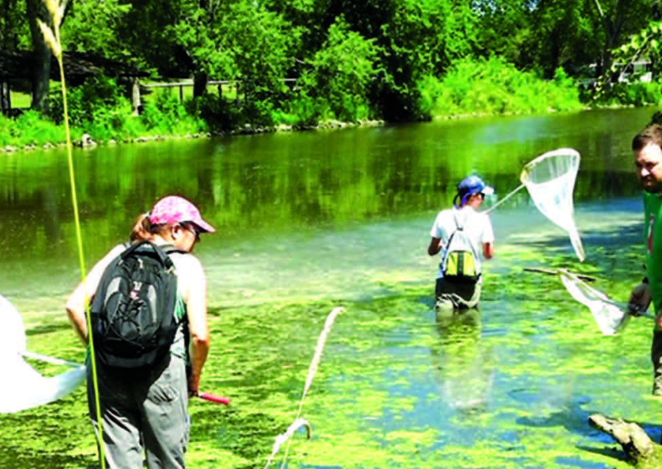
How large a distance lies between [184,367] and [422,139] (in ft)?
128

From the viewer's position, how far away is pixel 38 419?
7524 mm

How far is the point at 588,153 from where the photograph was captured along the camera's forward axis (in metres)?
33.3

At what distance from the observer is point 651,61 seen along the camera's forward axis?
13.6 m

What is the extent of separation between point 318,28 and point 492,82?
1342cm

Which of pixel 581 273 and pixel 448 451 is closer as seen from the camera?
pixel 448 451

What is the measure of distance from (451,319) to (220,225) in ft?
28.7

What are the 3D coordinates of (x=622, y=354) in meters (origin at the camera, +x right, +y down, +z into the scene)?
(2.16, 0.89, 8.98)

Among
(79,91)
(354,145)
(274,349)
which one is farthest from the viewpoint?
(79,91)

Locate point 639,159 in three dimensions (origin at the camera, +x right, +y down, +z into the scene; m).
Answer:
(1.48, -0.36, 5.78)

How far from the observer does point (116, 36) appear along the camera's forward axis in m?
60.1

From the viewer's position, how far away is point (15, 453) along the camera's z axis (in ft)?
22.3

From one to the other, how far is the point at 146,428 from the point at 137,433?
5 cm

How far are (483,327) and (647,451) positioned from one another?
13.6 ft

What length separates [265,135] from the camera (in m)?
49.8

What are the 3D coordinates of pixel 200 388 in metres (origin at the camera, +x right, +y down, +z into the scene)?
(-0.90, 1.06, 8.25)

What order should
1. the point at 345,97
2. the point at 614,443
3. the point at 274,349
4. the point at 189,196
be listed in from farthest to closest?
the point at 345,97, the point at 189,196, the point at 274,349, the point at 614,443

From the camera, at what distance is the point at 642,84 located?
2716 inches

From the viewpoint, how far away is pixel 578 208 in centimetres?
1977

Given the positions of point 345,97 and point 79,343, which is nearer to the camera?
point 79,343

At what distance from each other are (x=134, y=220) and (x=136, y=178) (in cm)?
937

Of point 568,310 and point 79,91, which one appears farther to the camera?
point 79,91

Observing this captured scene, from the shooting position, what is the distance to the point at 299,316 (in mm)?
11105
